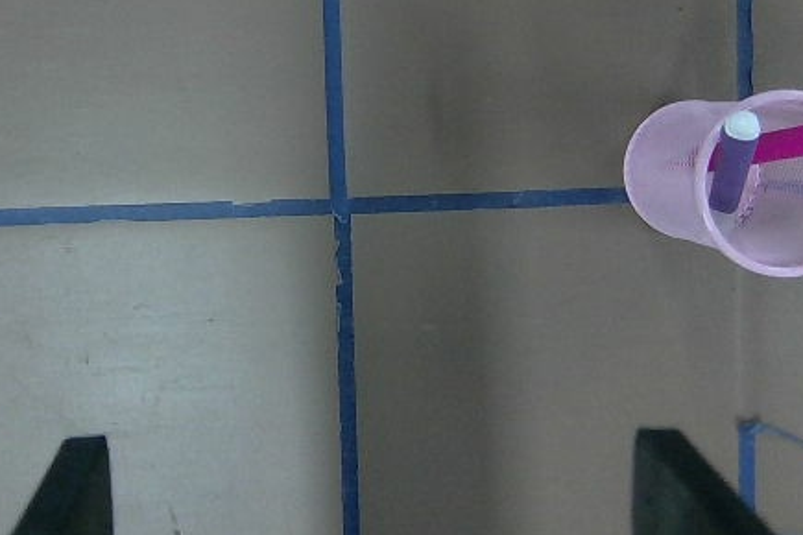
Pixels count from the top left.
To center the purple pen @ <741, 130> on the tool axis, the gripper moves 0.190 m right and 0.037 m up.
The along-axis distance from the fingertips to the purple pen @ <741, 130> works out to 0.243 m.
